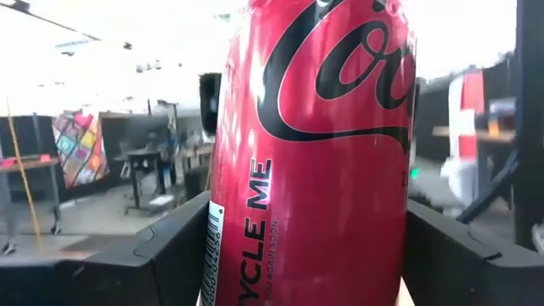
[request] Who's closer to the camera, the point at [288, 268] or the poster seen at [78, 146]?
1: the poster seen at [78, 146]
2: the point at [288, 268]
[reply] 2
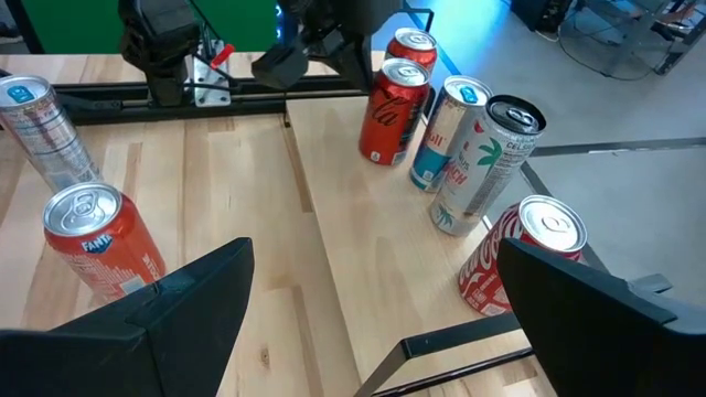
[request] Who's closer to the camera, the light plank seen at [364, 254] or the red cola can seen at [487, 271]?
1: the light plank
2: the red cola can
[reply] 2
